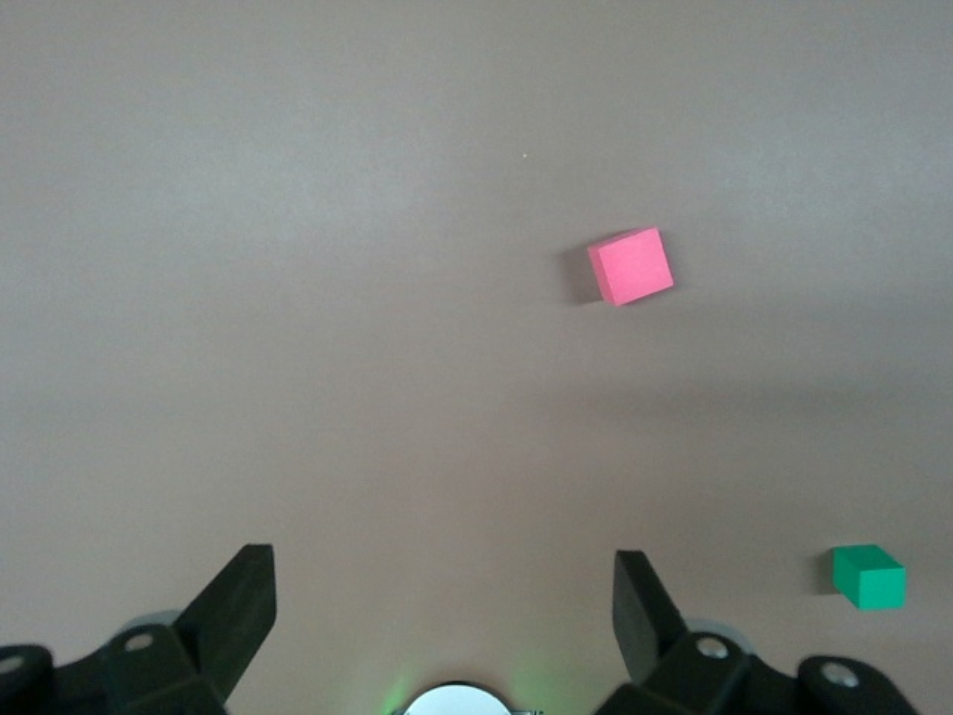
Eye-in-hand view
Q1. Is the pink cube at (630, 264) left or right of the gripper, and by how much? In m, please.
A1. About 0.153 meters right.

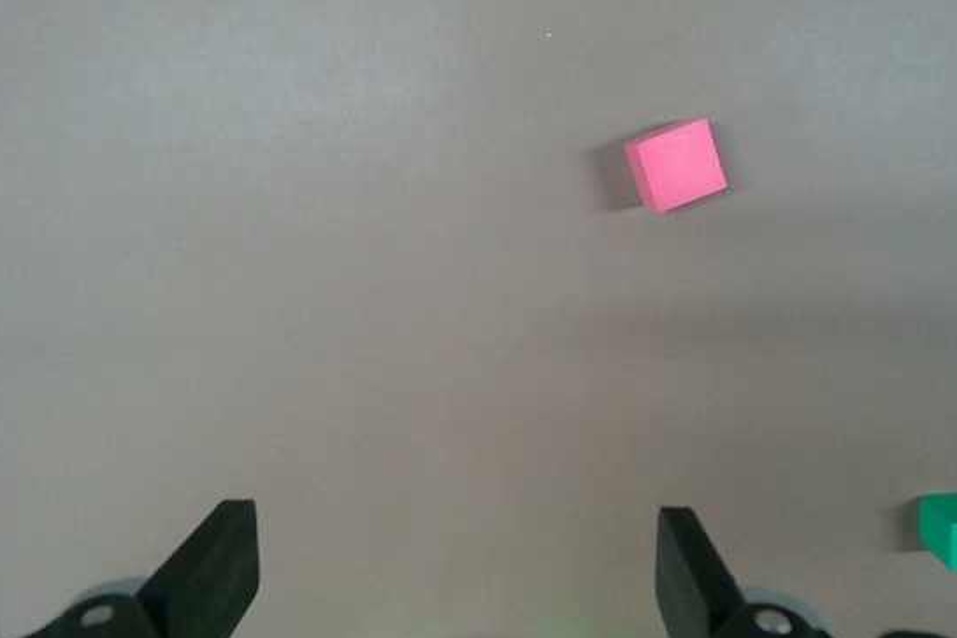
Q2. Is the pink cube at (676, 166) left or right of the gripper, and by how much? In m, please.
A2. About 0.151 meters right.

